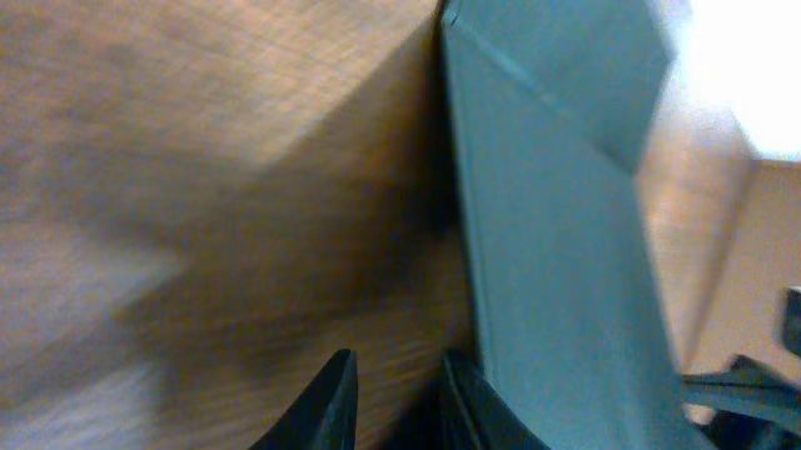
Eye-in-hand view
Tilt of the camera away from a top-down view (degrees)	46°
